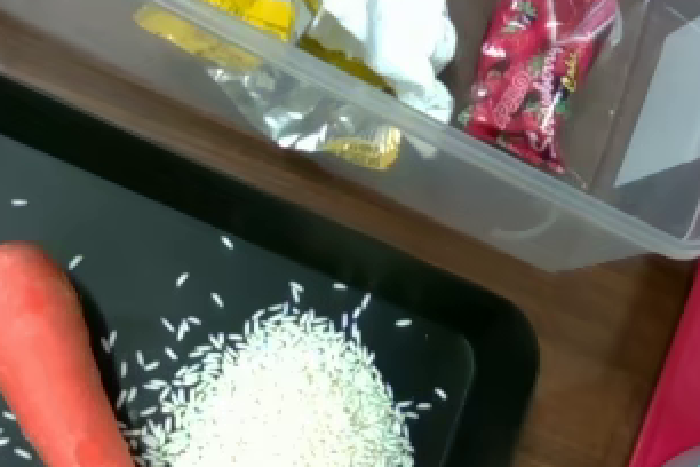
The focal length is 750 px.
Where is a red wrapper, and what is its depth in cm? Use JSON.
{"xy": [552, 17], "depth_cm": 31.9}
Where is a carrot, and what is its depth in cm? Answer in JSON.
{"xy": [10, 289], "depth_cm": 24.4}
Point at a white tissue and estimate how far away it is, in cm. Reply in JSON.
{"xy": [385, 24], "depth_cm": 28.8}
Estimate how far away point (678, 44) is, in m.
0.33
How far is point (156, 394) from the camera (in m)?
0.29
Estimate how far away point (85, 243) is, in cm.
28.8
